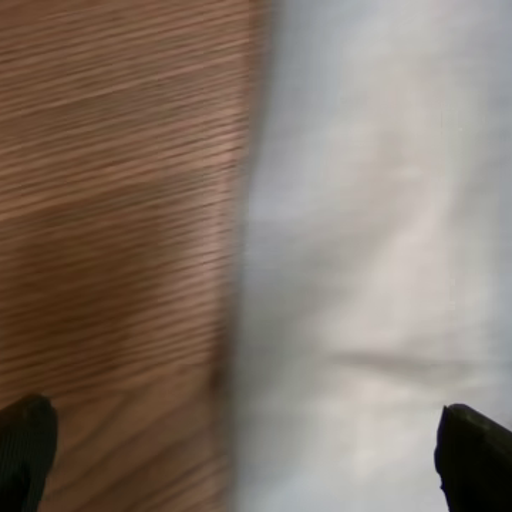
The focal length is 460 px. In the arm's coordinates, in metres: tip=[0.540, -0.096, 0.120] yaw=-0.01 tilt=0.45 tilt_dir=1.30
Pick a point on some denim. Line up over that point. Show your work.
Denim: at (468, 270)
Spot straight below the gripper: (216, 323)
Gap right in the image ≈ 0.127 m
Gap up in the image ≈ 0.026 m
Image right, in the arm's axes = (cos(yaw), sin(yaw)) = (cos(-0.01), sin(-0.01)) = (1.000, -0.010)
Image up, in the arm's axes = (-sin(yaw), cos(yaw)) = (0.010, 1.000)
Move = gap right * image right + gap up * image up = 0.127 * (1.000, -0.010) + 0.026 * (0.010, 1.000) = (0.127, 0.025) m
New position = tip + move = (0.540, -0.096) + (0.127, 0.025) = (0.667, -0.071) m
Length of the move = sqrt(0.127^2 + 0.025^2) = 0.129 m
Lined up before the move (within 0.02 m)? 0.129 >= 0.02, so no
